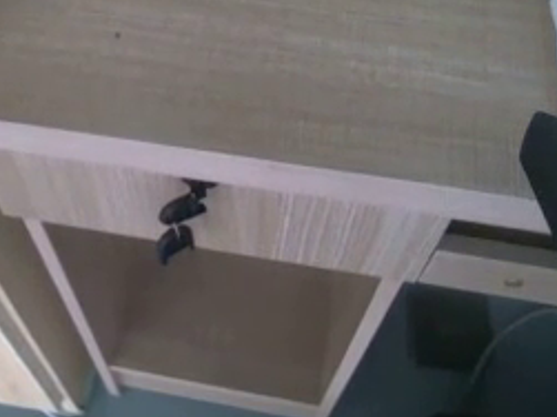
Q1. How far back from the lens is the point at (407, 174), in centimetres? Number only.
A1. 37.0

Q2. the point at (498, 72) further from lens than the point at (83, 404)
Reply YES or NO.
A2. NO

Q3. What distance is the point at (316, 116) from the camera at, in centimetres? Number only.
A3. 38.1

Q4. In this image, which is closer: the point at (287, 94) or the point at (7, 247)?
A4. point at (287, 94)

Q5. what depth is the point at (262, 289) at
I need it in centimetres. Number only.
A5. 94.9

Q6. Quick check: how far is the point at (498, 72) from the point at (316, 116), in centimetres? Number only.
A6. 10.4

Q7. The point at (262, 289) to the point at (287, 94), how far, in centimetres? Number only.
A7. 58.7

